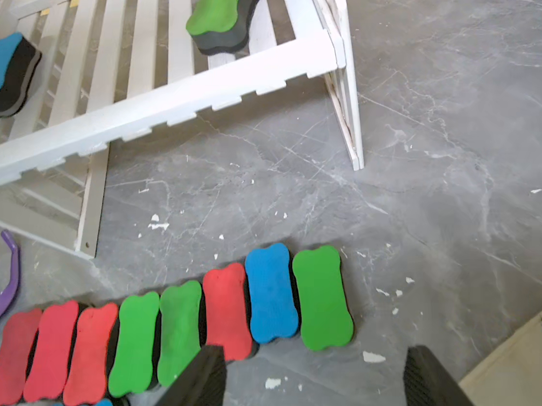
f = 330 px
required lateral move for the blue eraser @ (274, 314): left
estimated depth of the blue eraser @ (274, 314) (centimetres): 26
